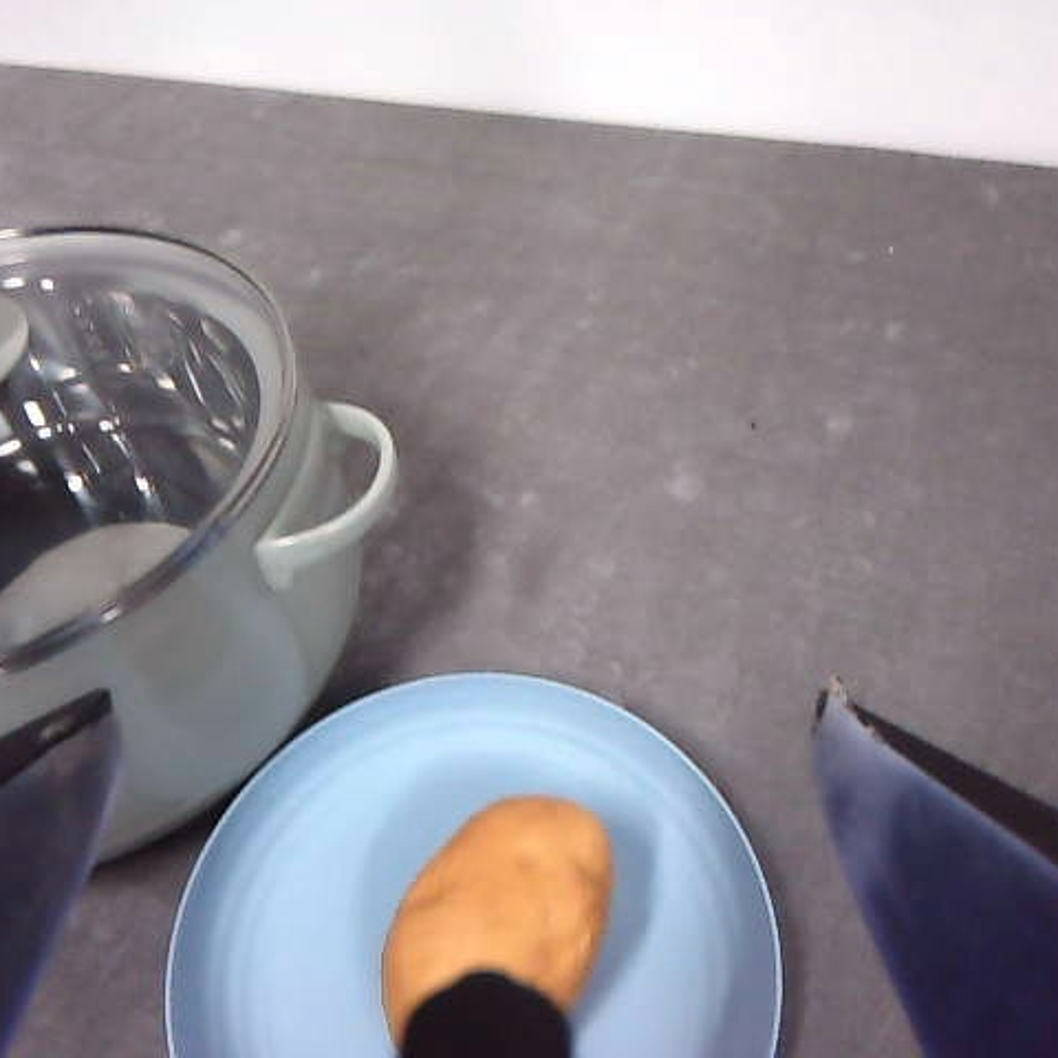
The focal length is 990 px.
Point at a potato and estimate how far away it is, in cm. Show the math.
Location: (508, 902)
Endpoints: (388, 933), (609, 892)
Apparent size = √((609 − 388)² + (933 − 892)²) = 225 px
True size ≈ 7.0 cm
Depth = focal length × true size ÷ apparent size = 990 × 7.0 ÷ 225 = 30.8 cm
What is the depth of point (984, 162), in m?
0.64
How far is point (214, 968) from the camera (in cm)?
34.3
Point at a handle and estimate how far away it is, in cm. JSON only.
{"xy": [303, 549], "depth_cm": 32.6}
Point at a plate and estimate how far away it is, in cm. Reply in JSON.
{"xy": [307, 865], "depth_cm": 37.1}
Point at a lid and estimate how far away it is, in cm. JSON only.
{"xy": [111, 369], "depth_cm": 43.4}
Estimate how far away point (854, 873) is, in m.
0.11
